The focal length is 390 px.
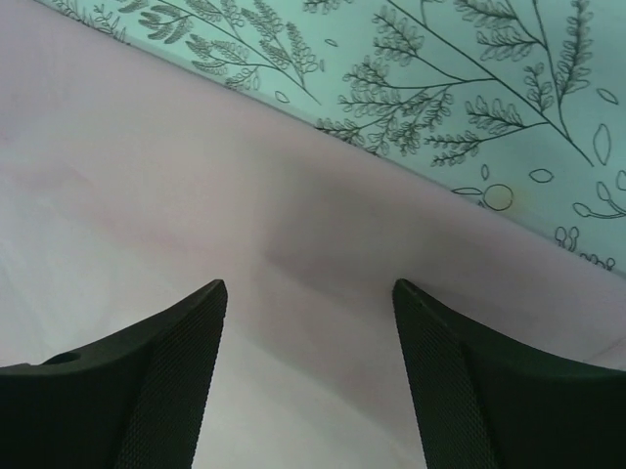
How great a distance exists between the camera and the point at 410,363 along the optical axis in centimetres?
12.9

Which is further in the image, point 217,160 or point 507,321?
point 217,160

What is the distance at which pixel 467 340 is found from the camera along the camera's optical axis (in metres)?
0.088

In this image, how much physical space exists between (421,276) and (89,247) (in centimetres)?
19.9

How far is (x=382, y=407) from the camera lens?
0.579ft

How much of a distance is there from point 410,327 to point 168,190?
0.433 ft

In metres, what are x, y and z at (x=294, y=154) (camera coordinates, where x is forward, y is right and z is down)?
(0.153, -0.007, -0.033)

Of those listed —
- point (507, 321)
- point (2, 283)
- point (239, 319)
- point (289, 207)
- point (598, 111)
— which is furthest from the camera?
point (2, 283)

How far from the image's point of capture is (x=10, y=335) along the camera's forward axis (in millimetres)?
328

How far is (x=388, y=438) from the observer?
181mm

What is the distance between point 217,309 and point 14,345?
0.305 meters

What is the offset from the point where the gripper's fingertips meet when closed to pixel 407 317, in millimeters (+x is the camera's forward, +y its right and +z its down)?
(-17, 34, 8)

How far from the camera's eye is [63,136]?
0.211 m

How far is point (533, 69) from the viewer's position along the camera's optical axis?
11.1cm

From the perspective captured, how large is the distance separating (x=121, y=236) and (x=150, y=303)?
4.2 cm

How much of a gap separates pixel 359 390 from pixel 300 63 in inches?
5.64

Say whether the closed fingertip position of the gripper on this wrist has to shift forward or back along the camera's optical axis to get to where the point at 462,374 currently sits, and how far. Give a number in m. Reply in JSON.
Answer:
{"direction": "back", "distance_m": 0.066}

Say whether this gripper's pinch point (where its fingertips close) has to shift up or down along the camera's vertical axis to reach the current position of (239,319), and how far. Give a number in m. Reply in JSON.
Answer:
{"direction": "down", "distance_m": 0.022}

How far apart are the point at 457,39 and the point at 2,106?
0.254 metres

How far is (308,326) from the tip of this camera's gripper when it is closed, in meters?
0.037

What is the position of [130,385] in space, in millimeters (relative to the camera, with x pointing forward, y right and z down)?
(73, -35, 28)

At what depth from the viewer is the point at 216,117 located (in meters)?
0.163

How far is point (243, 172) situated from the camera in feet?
0.547

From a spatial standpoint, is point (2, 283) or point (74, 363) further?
point (2, 283)

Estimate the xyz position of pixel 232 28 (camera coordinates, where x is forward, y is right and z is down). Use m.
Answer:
(0.147, -0.031, -0.081)

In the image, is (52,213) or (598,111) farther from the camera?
(52,213)

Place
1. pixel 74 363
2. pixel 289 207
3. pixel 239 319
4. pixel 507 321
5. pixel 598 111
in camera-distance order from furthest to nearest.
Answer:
pixel 239 319 > pixel 289 207 > pixel 507 321 > pixel 598 111 > pixel 74 363
